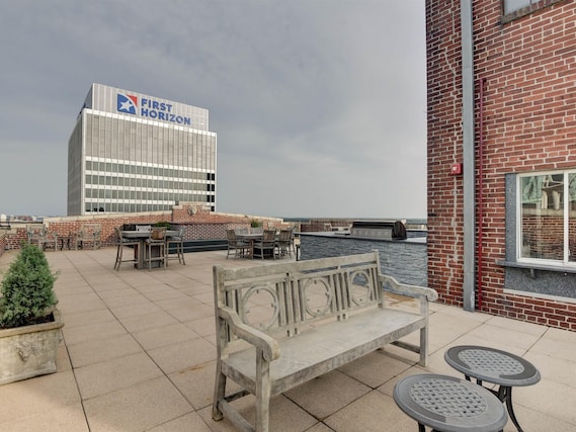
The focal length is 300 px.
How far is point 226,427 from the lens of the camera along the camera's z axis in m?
2.12

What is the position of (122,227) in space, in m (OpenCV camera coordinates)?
(-8.14, 0.56, 14.87)

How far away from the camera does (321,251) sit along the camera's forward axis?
8.00 metres

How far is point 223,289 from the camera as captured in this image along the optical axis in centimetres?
230

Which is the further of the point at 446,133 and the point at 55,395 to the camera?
the point at 446,133

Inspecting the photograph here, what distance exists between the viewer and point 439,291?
550 centimetres

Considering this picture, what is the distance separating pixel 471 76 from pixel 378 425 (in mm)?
5278

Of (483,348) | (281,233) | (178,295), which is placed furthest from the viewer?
(281,233)

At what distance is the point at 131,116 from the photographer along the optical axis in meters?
75.1

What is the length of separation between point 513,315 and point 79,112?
318 ft

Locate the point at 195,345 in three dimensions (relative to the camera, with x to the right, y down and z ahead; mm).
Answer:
(-1088, 1528, 3564)

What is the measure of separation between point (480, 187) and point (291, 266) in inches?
152

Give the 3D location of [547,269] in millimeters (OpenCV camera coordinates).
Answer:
(3635, 756, 4316)

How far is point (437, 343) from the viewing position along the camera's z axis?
3700mm

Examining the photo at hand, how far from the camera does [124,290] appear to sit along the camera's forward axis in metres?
6.23

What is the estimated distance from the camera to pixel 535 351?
351cm

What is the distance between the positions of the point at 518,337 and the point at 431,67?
4601 millimetres

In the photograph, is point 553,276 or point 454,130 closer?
point 553,276

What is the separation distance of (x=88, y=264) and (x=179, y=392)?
8.95m

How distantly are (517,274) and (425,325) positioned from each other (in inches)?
98.3

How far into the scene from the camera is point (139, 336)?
3.84 m

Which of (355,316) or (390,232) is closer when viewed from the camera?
(355,316)

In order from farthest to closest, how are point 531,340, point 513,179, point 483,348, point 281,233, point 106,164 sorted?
1. point 106,164
2. point 281,233
3. point 513,179
4. point 531,340
5. point 483,348
